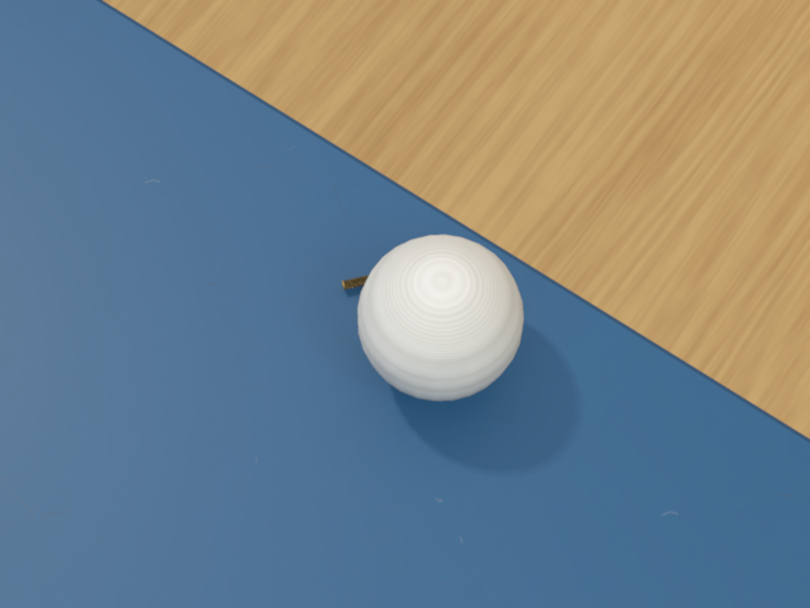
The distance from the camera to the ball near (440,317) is 55 cm.
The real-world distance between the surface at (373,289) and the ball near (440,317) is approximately 2 cm.
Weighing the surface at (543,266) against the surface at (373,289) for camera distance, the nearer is the surface at (373,289).
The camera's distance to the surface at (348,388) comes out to 59 cm.
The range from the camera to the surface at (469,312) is 55 cm.
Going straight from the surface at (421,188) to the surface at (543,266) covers 11 cm.
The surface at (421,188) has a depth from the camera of 156 cm.
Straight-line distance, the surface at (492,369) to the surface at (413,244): 4 cm.
